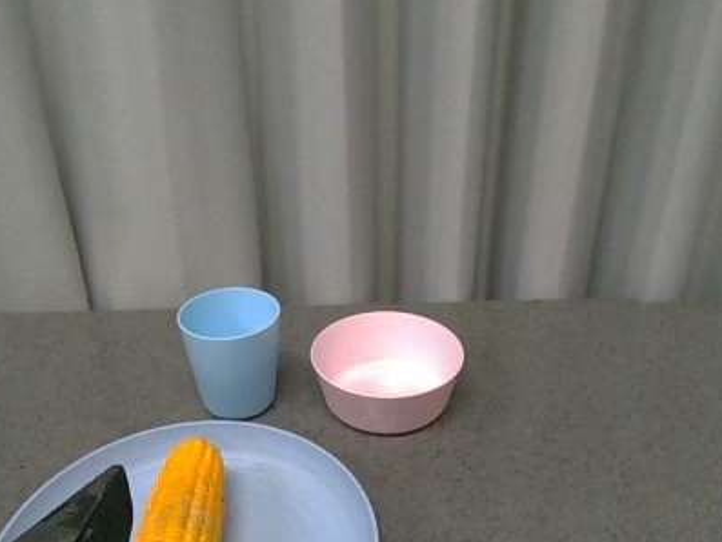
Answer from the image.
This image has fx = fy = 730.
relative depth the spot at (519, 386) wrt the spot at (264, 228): -118 mm.
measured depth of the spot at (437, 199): 704 mm.
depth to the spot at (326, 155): 666 mm.
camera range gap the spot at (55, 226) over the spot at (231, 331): 97 mm.
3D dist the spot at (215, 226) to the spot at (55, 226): 150 mm.
